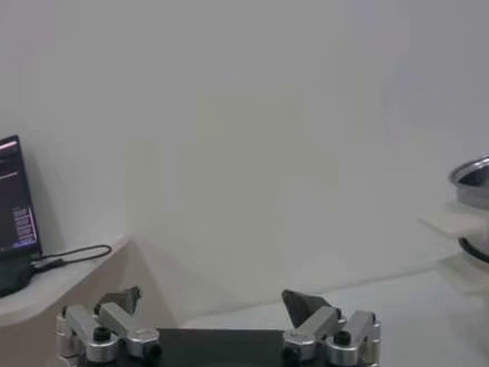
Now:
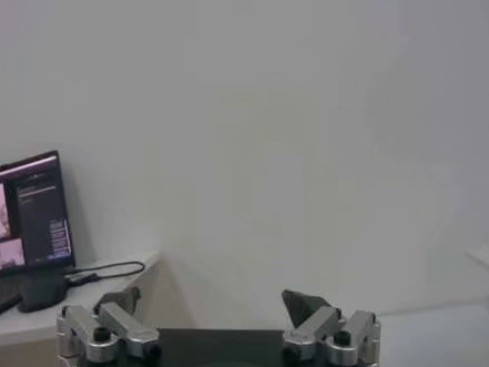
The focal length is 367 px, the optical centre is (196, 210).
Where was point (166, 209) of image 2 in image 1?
[133, 191]
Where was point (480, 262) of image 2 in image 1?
[430, 225]
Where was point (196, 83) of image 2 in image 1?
[158, 62]
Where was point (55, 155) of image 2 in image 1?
[16, 140]
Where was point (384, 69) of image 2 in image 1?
[343, 45]
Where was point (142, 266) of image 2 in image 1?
[109, 249]
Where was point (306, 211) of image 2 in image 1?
[272, 188]
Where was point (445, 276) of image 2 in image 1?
[405, 246]
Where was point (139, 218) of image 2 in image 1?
[106, 203]
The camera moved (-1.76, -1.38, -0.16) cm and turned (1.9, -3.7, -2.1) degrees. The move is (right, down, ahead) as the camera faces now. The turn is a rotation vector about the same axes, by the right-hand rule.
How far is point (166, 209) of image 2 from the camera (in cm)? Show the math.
Same point in image 1: (133, 191)
Lens distortion: small
Without the rotation = (133, 191) rotated by (-1.9, 3.7, 2.1) degrees = (158, 201)
Shift in x = 158 − 166 = -8 px, too small to triangulate
Depth ≈ 76.8 cm
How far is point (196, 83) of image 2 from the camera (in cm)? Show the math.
Same point in image 1: (158, 62)
Lens distortion: small
Without the rotation = (158, 62) rotated by (-1.9, 3.7, 2.1) degrees = (187, 76)
Shift in x = 187 − 196 = -9 px, too small to triangulate
Depth ≈ 73.0 cm
